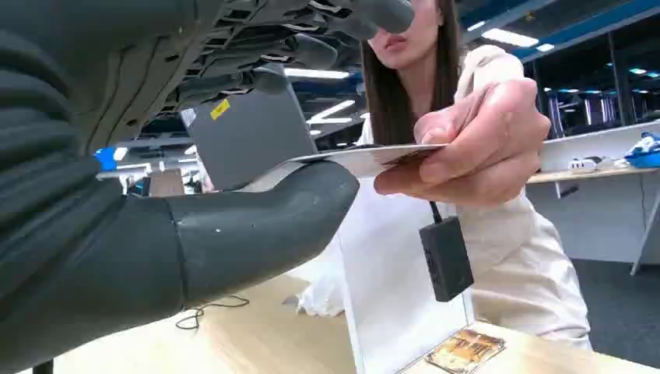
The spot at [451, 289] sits 304 mm from the camera.
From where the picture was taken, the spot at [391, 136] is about 667 mm away.
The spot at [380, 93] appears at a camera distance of 660 mm.
